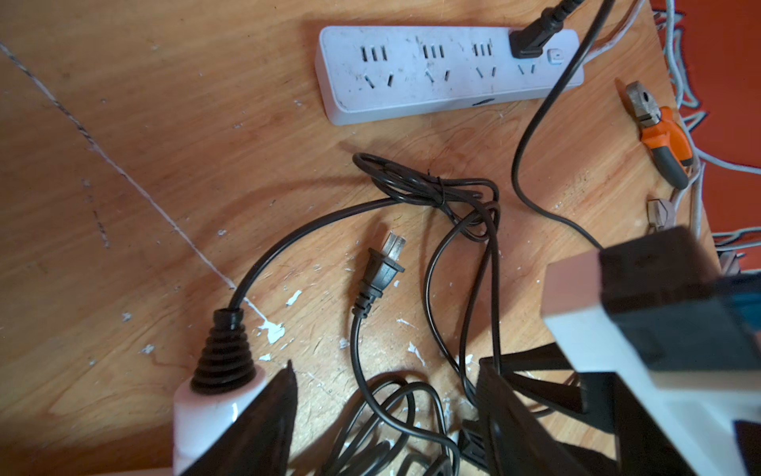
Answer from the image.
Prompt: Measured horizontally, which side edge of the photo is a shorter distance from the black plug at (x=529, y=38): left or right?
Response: right

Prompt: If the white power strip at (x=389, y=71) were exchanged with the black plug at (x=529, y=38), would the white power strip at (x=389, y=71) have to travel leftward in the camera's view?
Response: no

